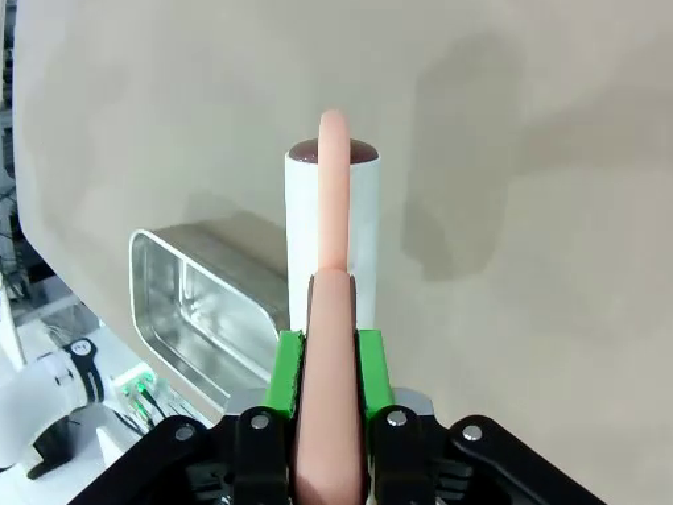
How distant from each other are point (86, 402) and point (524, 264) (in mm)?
788

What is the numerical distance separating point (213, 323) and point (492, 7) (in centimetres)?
36.2

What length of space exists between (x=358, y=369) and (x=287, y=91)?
235 millimetres

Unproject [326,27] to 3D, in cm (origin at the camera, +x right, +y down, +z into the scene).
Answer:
(-0.7, -14.6, 28.8)

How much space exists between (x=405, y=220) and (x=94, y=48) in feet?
1.35

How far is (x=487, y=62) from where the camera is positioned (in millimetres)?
237

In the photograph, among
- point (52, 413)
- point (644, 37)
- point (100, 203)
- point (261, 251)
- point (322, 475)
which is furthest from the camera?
point (52, 413)

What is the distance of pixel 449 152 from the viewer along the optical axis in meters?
0.27

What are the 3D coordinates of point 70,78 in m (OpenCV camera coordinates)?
(-0.331, -0.214, 0.504)

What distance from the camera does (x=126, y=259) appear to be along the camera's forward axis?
520 mm

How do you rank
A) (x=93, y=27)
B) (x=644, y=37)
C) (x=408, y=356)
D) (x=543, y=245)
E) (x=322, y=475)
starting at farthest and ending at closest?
(x=93, y=27)
(x=408, y=356)
(x=543, y=245)
(x=644, y=37)
(x=322, y=475)

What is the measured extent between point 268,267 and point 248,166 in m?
0.08

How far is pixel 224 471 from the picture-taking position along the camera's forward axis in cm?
10.9

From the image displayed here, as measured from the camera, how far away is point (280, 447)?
0.347 ft

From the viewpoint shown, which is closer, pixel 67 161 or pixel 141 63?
pixel 141 63

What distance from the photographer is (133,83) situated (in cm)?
42.5

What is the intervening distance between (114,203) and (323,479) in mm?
483

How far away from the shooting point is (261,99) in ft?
1.10

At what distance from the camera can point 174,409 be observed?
873 mm

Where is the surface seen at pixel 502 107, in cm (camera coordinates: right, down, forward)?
(9.0, -7.8, 24.0)

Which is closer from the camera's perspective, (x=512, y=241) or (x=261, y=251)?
(x=512, y=241)

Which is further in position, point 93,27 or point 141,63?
point 93,27

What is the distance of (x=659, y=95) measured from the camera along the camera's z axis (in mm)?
190
